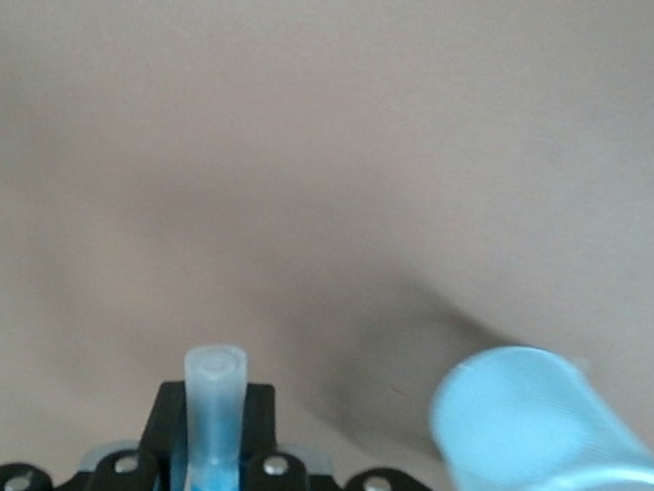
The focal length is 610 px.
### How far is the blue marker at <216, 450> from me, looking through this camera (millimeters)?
The camera is 150 mm from the blue marker at <216, 450>.

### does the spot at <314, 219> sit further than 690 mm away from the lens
nope

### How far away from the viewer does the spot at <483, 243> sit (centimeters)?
I'd estimate 30.7 cm.

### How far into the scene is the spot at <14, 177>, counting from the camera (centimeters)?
The depth is 27.6 cm.

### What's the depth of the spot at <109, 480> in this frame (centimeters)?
Roughly 11.3 cm from the viewpoint.

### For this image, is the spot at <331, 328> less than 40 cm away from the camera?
yep

